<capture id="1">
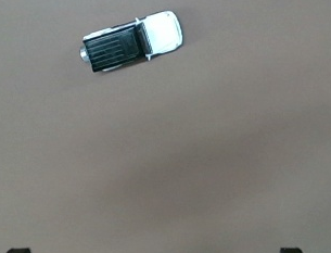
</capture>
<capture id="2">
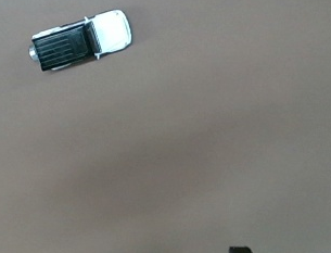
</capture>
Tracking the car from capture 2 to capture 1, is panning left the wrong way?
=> Yes.
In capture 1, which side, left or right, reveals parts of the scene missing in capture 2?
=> Left.
